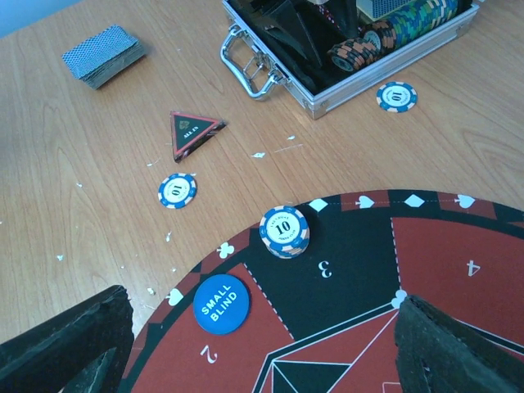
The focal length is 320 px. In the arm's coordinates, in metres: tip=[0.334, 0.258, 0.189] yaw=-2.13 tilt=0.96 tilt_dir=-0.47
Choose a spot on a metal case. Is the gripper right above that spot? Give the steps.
Metal case: at (319, 104)
Where the gripper would land: (296, 338)
Offset right in the picture ≈ 0.035 m
Offset up in the picture ≈ 0.212 m
Picture right, in the arm's axes = (cos(yaw), sin(yaw)) = (cos(-2.13), sin(-2.13)) = (-0.531, -0.848)
Picture up, in the arm's axes = (-sin(yaw), cos(yaw)) = (0.848, -0.531)
Move = offset right × picture right + offset up × picture up = 0.035 × (-0.531, -0.848) + 0.212 × (0.848, -0.531) = (0.161, -0.142) m
Target = tip + move = (0.334, 0.258) + (0.161, -0.142) = (0.495, 0.116) m
Distance to move = √(0.161² + (-0.142)²) = 0.215 m
Lined up (within 0.02 m)? 0.215 ≥ 0.02, so no
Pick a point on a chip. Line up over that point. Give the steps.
Chip: at (177, 190)
Where the gripper would land: (296, 338)
Offset right in the picture ≈ -0.114 m
Offset up in the picture ≈ 0.139 m
Picture right, in the arm's axes = (cos(yaw), sin(yaw)) = (cos(-2.13), sin(-2.13)) = (-0.531, -0.848)
Picture up, in the arm's axes = (-sin(yaw), cos(yaw)) = (0.848, -0.531)
Move = offset right × picture right + offset up × picture up = -0.114 × (-0.531, -0.848) + 0.139 × (0.848, -0.531) = (0.178, 0.023) m
Target = tip + move = (0.334, 0.258) + (0.178, 0.023) = (0.512, 0.281) m
Distance to move = √(0.178² + 0.023²) = 0.179 m
Lined up before moving (within 0.02 m)? 0.179 ≥ 0.02, so no
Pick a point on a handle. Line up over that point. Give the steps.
Handle: at (237, 33)
Where the gripper would land: (296, 338)
Offset right in the picture ≈ -0.051 m
Offset up in the picture ≈ 0.327 m
Picture right, in the arm's axes = (cos(yaw), sin(yaw)) = (cos(-2.13), sin(-2.13)) = (-0.531, -0.848)
Picture up, in the arm's axes = (-sin(yaw), cos(yaw)) = (0.848, -0.531)
Move = offset right × picture right + offset up × picture up = -0.051 × (-0.531, -0.848) + 0.327 × (0.848, -0.531) = (0.304, -0.130) m
Target = tip + move = (0.334, 0.258) + (0.304, -0.130) = (0.638, 0.128) m
Distance to move = √(0.304² + (-0.130)²) = 0.331 m
Lined up before moving (within 0.02 m)? 0.331 ≥ 0.02, so no
